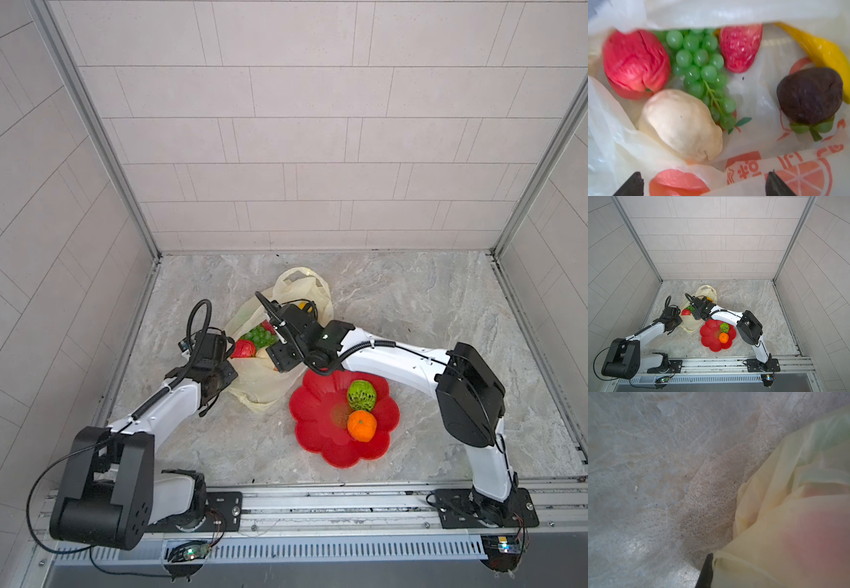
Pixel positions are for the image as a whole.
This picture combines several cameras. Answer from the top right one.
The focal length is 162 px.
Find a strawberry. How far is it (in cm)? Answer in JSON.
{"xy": [740, 48], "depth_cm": 18.6}
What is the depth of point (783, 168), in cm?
14.4
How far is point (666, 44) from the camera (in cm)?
19.2
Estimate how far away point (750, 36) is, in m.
0.180
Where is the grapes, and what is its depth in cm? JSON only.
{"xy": [699, 63], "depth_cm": 18.3}
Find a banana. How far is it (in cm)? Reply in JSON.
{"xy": [830, 59], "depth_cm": 18.8}
